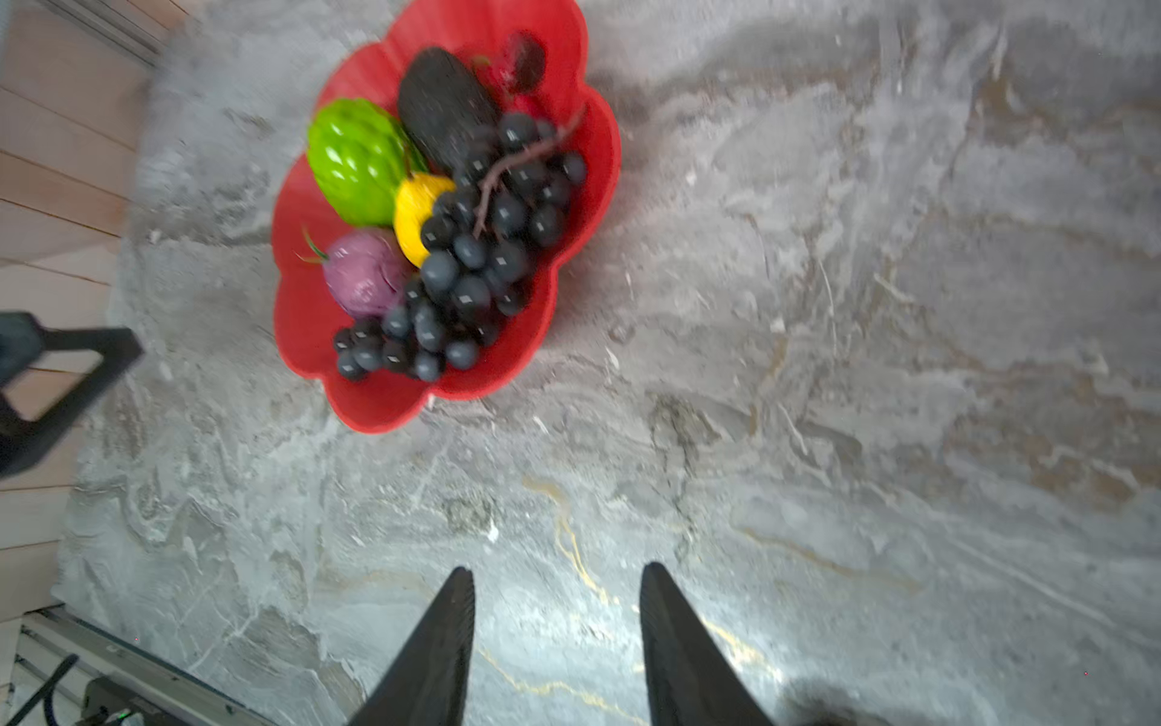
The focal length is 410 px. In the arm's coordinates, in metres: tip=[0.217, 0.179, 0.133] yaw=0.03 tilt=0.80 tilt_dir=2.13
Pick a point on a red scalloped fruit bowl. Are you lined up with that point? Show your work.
Red scalloped fruit bowl: pixel (377, 404)
Where the gripper would land if lowered vertically: (660, 511)
Gap right in the image ≈ -0.147 m
Gap up in the image ≈ 0.051 m
Image right, in the arm's axes = (cos(yaw), sin(yaw)) = (cos(0.03), sin(0.03)) = (1.000, 0.030)
Image up, in the arm's axes = (-sin(yaw), cos(yaw)) = (-0.030, 1.000)
Move = gap right × image right + gap up × image up = -0.147 × (1.000, 0.030) + 0.051 × (-0.030, 1.000) = (-0.149, 0.047) m
Goal = tip + move = (0.217, 0.179) + (-0.149, 0.047) = (0.068, 0.226) m
Distance to move = √((-0.149)² + 0.047²) = 0.156 m
Lined up (within 0.02 m)? 0.156 ≥ 0.02, so no
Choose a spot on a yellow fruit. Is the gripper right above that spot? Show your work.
Yellow fruit: pixel (421, 187)
Where the gripper would land if lowered vertically: (660, 511)
Gap right in the image ≈ -0.105 m
Gap up in the image ≈ 0.158 m
Image right, in the arm's axes = (cos(yaw), sin(yaw)) = (cos(0.03), sin(0.03)) = (1.000, 0.030)
Image up, in the arm's axes = (-sin(yaw), cos(yaw)) = (-0.030, 1.000)
Move = gap right × image right + gap up × image up = -0.105 × (1.000, 0.030) + 0.158 × (-0.030, 1.000) = (-0.110, 0.155) m
Goal = tip + move = (0.217, 0.179) + (-0.110, 0.155) = (0.107, 0.334) m
Distance to move = √((-0.110)² + 0.155²) = 0.190 m
Lined up (within 0.02 m)? 0.190 ≥ 0.02, so no
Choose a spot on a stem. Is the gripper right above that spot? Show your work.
Stem: pixel (538, 149)
Where the gripper would land if lowered vertically: (660, 511)
Gap right in the image ≈ -0.032 m
Gap up in the image ≈ 0.154 m
Image right, in the arm's axes = (cos(yaw), sin(yaw)) = (cos(0.03), sin(0.03)) = (1.000, 0.030)
Image up, in the arm's axes = (-sin(yaw), cos(yaw)) = (-0.030, 1.000)
Move = gap right × image right + gap up × image up = -0.032 × (1.000, 0.030) + 0.154 × (-0.030, 1.000) = (-0.037, 0.153) m
Goal = tip + move = (0.217, 0.179) + (-0.037, 0.153) = (0.180, 0.332) m
Distance to move = √((-0.037)² + 0.153²) = 0.157 m
Lined up (within 0.02 m)? 0.157 ≥ 0.02, so no
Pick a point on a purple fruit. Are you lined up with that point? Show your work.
Purple fruit: pixel (369, 270)
Where the gripper would land if lowered vertically: (660, 511)
Gap right in the image ≈ -0.152 m
Gap up in the image ≈ 0.126 m
Image right, in the arm's axes = (cos(yaw), sin(yaw)) = (cos(0.03), sin(0.03)) = (1.000, 0.030)
Image up, in the arm's axes = (-sin(yaw), cos(yaw)) = (-0.030, 1.000)
Move = gap right × image right + gap up × image up = -0.152 × (1.000, 0.030) + 0.126 × (-0.030, 1.000) = (-0.156, 0.121) m
Goal = tip + move = (0.217, 0.179) + (-0.156, 0.121) = (0.061, 0.300) m
Distance to move = √((-0.156)² + 0.121²) = 0.197 m
Lined up (within 0.02 m)? 0.197 ≥ 0.02, so no
